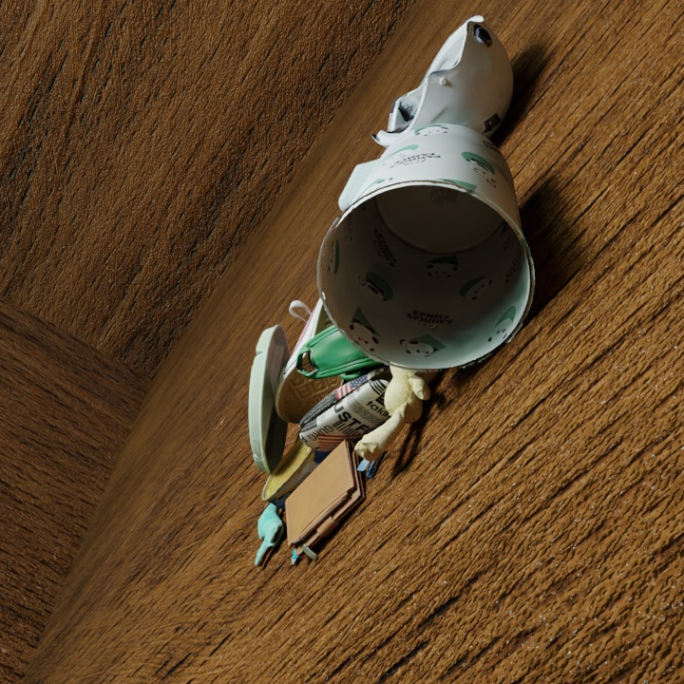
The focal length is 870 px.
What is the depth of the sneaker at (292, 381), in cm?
127.5
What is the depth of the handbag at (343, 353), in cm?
115.5
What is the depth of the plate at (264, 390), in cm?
133.4
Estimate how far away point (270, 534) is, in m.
1.256
